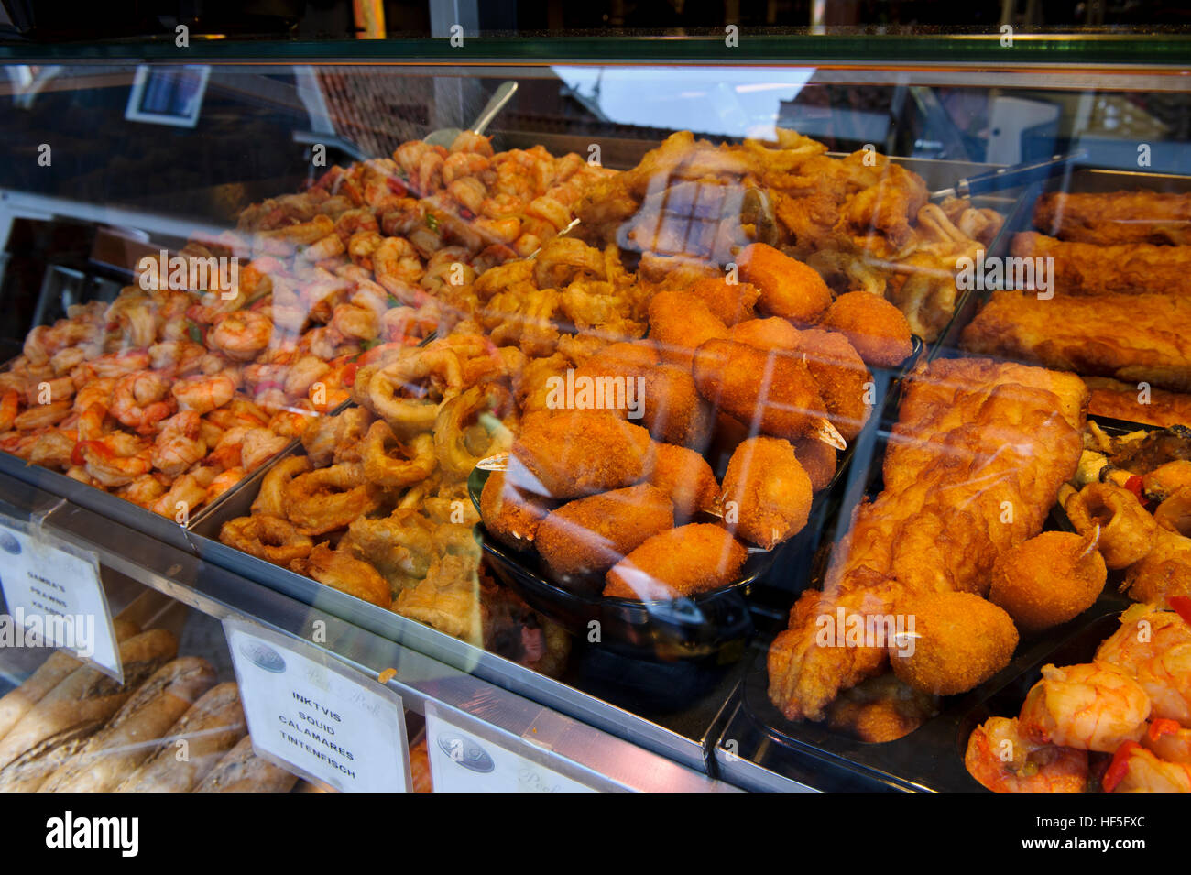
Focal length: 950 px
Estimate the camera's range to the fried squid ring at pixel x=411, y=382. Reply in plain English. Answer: The camera sees the fried squid ring at pixel x=411, y=382 at a depth of 51.7 cm.
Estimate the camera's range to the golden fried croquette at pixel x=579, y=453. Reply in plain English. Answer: The camera sees the golden fried croquette at pixel x=579, y=453 at a depth of 38.7 cm.
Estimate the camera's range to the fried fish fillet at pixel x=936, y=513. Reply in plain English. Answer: The camera sees the fried fish fillet at pixel x=936, y=513 at a depth of 41.1 cm.
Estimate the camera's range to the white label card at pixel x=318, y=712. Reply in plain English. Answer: The camera sees the white label card at pixel x=318, y=712 at a depth of 45.2 cm.
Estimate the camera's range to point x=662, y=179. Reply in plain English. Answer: The camera sees point x=662, y=179 at a depth of 57.5 cm.
